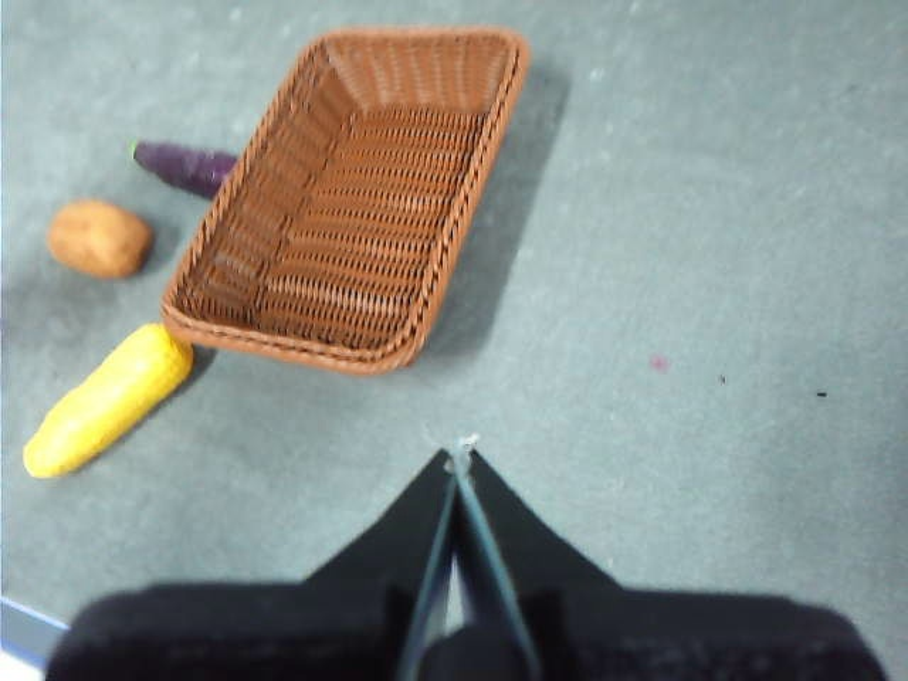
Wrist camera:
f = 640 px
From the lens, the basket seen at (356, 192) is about 513 mm away.
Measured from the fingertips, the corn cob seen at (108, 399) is 384 mm away.
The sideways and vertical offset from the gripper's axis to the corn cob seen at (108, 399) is 240 mm left and 123 mm down.
